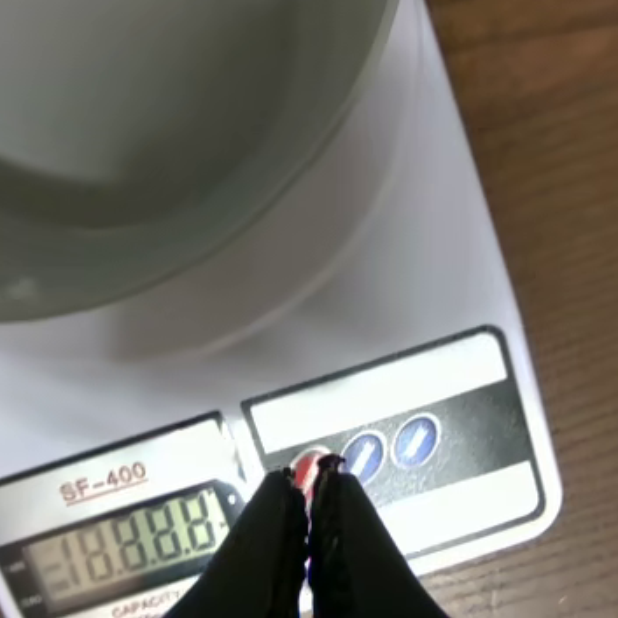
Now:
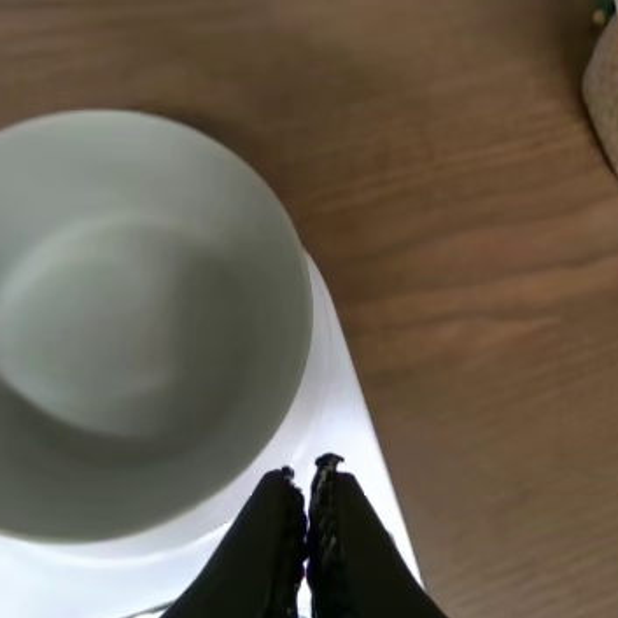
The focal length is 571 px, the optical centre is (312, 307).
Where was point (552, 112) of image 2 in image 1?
out of view
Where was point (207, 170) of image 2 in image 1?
out of view
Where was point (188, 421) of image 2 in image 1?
[202, 154]
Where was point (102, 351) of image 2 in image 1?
[60, 48]
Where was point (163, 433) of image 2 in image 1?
[165, 175]
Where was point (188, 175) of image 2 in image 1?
out of view
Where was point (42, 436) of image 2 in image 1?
out of view
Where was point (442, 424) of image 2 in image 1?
[573, 183]
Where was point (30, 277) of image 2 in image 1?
out of view
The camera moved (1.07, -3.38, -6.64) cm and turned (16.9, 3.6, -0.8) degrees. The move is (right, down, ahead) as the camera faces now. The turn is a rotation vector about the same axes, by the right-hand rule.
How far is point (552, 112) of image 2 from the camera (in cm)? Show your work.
In image 1: out of view, so can't triangulate
Depth ~ 27.8 cm
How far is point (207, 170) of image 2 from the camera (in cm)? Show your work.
In image 1: out of view, so can't triangulate
Depth ~ 17.2 cm
